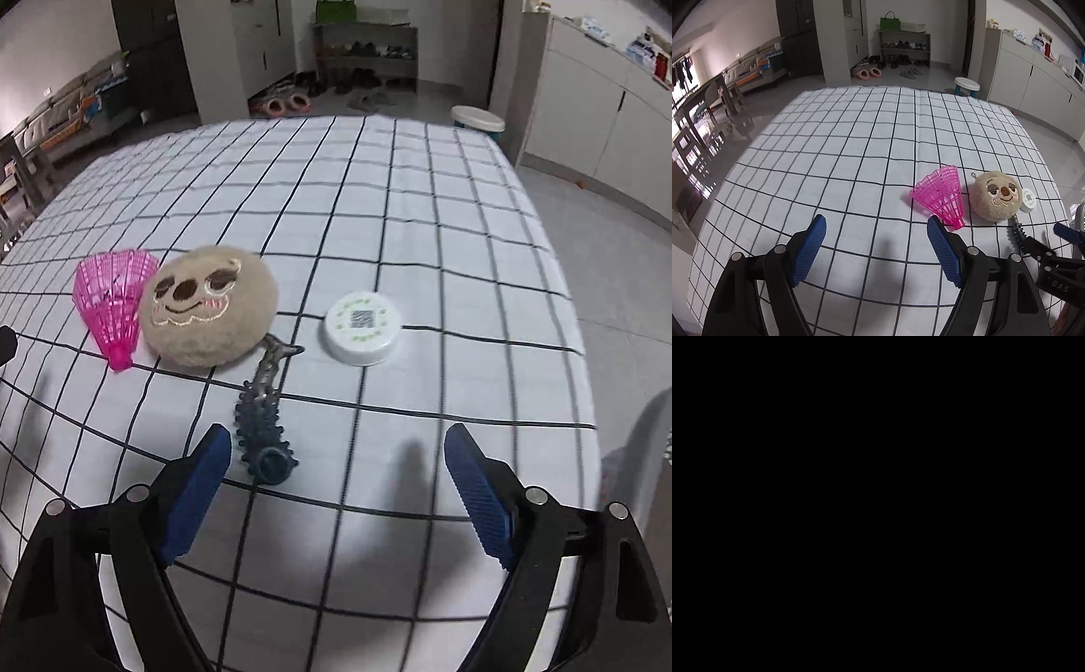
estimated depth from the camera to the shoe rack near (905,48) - 201 centimeters
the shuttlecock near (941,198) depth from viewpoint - 16 centimeters
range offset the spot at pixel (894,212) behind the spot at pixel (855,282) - 5 centimeters
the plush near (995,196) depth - 15 centimeters
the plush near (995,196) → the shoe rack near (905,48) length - 265 centimeters
